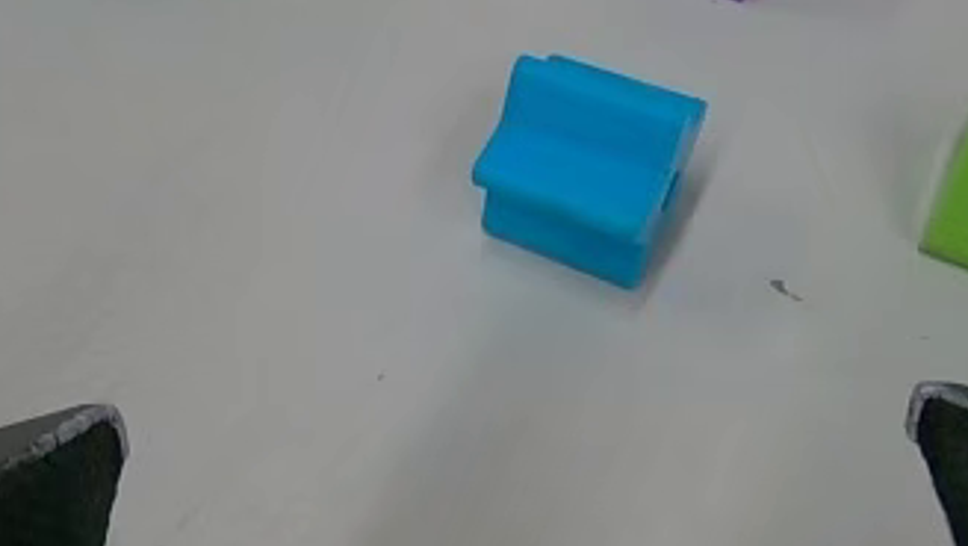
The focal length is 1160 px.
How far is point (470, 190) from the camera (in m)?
0.221
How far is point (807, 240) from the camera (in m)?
0.210
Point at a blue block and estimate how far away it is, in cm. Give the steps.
Position in the image: (582, 157)
Opposite edges: (547, 255), (614, 75)
Size in pixels = √((614 − 547)² + (255 − 75)²) = 192 px
Actual size ≈ 3.2 cm
Distance from the camera = focal length × actual size / size in pixels = 1160 × 3.2 / 192 = 19.3 cm
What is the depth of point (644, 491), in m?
0.178
